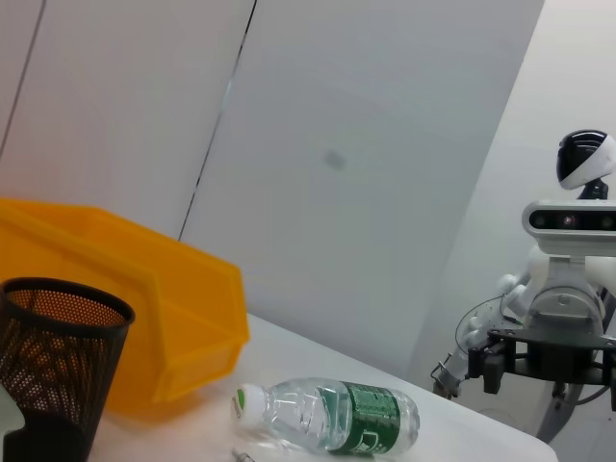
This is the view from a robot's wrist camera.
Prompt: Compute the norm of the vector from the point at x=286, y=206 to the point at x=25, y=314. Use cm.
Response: 58.4

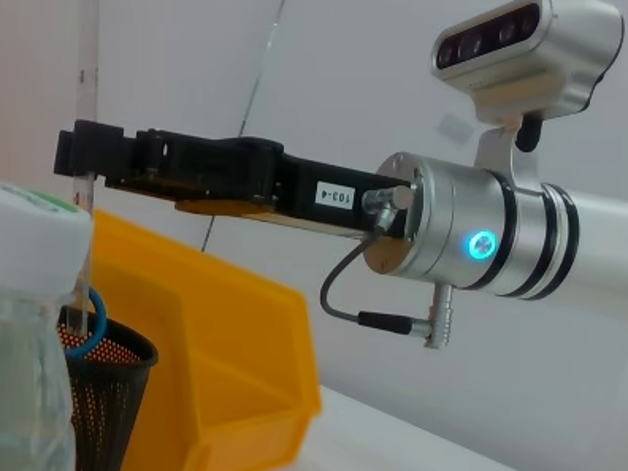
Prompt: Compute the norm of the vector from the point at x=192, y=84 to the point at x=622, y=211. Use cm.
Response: 45.0

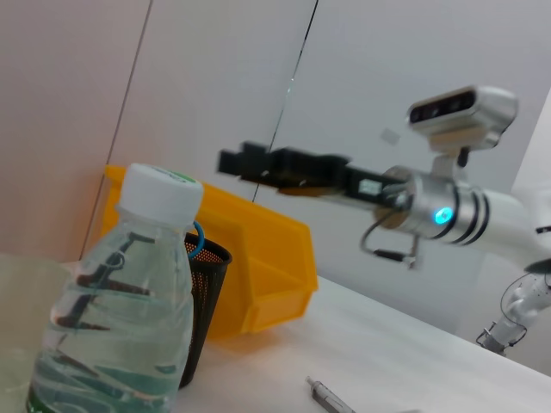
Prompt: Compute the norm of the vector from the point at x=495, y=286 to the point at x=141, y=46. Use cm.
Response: 218.7

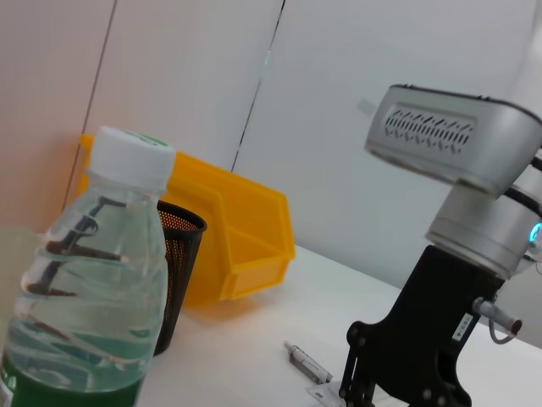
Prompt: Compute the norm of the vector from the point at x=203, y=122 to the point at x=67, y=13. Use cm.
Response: 32.1

